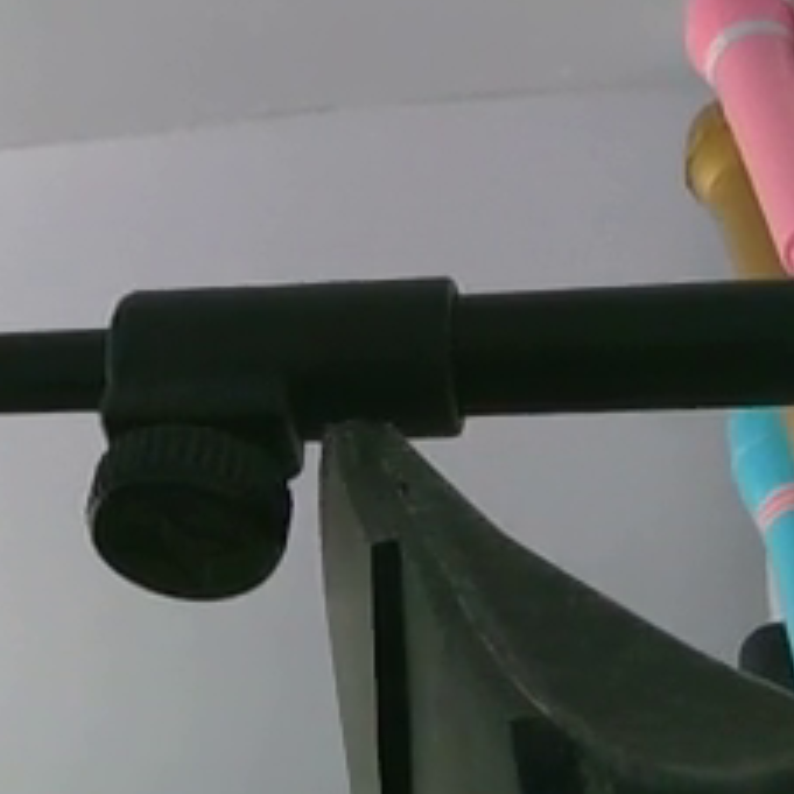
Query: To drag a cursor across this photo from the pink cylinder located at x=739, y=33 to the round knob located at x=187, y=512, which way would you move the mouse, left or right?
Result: left
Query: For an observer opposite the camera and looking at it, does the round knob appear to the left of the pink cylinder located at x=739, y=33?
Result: no
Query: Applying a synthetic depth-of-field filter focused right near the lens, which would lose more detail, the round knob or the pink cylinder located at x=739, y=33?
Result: the pink cylinder
